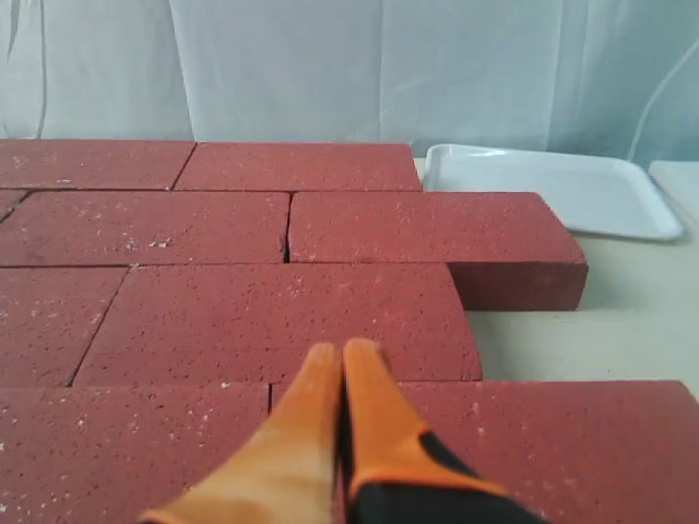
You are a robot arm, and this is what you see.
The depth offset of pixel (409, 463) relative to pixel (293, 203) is -41.4 cm.
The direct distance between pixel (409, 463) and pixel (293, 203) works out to 42.2 cm.
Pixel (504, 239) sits 44.2 cm from the camera.
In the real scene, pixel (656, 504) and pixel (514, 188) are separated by 42.7 cm, point to point.
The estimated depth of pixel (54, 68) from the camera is 67.1 cm.
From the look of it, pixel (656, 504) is 25.1 cm from the camera.
